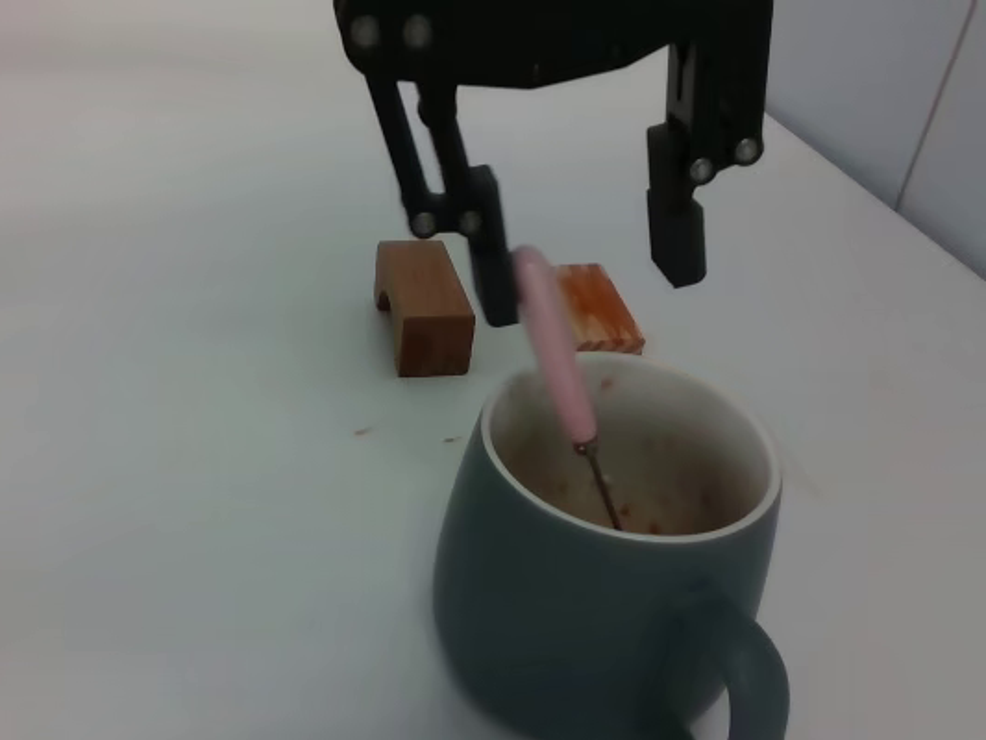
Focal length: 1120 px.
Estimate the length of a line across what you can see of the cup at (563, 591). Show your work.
Physical span ≈ 9.6 cm
Edge pixels: (435, 596), (762, 584)
Apparent span = sqrt((762 - 435)^2 + (596 - 584)^2) = 327 px
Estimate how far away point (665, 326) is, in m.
0.506
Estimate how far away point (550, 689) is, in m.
0.308
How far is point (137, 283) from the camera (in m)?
0.494
